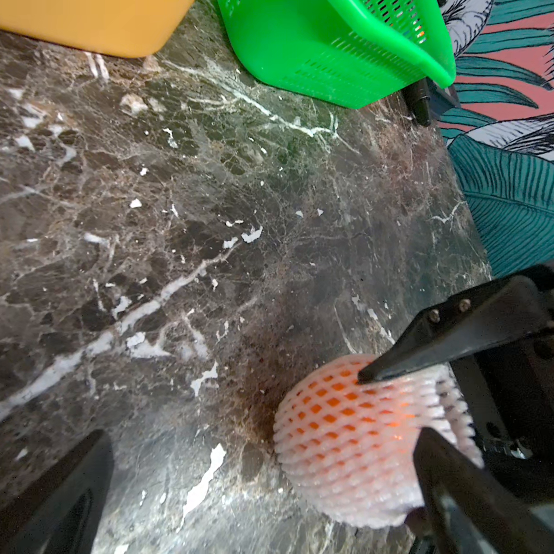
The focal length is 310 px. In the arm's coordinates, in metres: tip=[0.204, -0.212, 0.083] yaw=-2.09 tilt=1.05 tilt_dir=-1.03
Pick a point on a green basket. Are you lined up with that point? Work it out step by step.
Green basket: at (343, 52)
Where the gripper would land if lowered straight down: (163, 430)
Gap right in the image ≈ 0.081 m
Gap up in the image ≈ 0.237 m
Image right, in the arm's axes = (cos(yaw), sin(yaw)) = (cos(-2.09), sin(-2.09)) = (-0.496, -0.868)
Image up, in the arm's axes = (-sin(yaw), cos(yaw)) = (0.868, -0.496)
Move = gap right × image right + gap up × image up = 0.081 × (-0.496, -0.868) + 0.237 × (0.868, -0.496) = (0.166, -0.188) m
New position = tip + move = (0.204, -0.212) + (0.166, -0.188) = (0.370, -0.400) m
Distance to move = √(0.166² + (-0.188)²) = 0.251 m
Lined up (within 0.02 m)? 0.251 ≥ 0.02, so no
